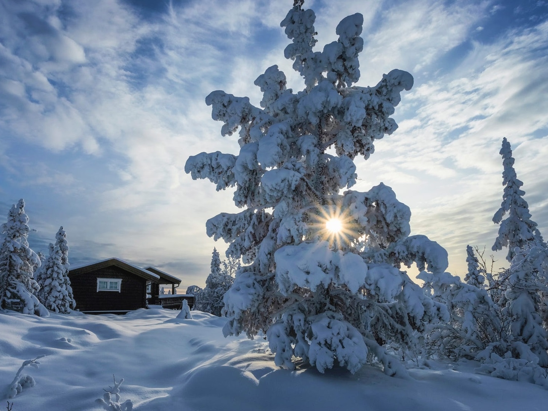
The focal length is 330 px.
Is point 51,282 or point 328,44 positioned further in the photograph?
point 51,282

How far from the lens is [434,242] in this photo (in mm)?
7276

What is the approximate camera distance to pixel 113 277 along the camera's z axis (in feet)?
90.6

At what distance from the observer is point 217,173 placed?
8.46m

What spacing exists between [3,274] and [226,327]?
1698 cm

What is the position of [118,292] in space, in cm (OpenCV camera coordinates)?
(-1339, 753, 2763)

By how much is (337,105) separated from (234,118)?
2766 millimetres

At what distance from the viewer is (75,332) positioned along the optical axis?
1145 cm

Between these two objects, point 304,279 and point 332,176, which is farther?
point 332,176

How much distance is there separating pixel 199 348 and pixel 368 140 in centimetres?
850

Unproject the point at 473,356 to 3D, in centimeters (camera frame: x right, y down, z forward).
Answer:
(618, 469, 1090)

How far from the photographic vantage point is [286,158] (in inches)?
335

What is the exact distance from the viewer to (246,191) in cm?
851

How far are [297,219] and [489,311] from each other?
752 cm

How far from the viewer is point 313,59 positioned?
30.3 feet

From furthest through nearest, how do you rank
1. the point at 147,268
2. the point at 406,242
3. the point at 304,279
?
the point at 147,268, the point at 406,242, the point at 304,279

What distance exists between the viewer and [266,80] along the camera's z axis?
31.7ft

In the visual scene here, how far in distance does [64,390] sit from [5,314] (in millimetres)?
12560

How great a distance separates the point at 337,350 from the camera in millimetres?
6487

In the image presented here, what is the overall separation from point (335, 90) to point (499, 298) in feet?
39.6

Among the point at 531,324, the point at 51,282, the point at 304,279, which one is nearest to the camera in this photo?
the point at 304,279

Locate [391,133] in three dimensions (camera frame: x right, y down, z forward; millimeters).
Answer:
(3064, -1906, 8987)

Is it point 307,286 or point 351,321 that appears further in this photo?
point 351,321
